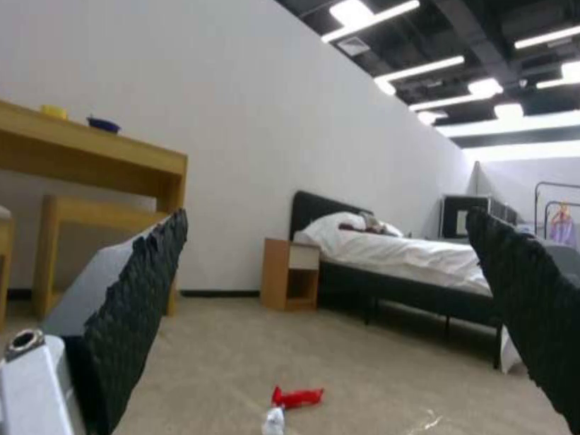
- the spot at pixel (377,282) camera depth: 264 centimetres.
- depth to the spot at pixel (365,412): 123 centimetres.
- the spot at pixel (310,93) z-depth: 351 centimetres.
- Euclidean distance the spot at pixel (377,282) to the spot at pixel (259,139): 138 centimetres.
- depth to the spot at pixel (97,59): 223 centimetres.
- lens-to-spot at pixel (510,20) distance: 555 centimetres.
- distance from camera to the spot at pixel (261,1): 307 centimetres.
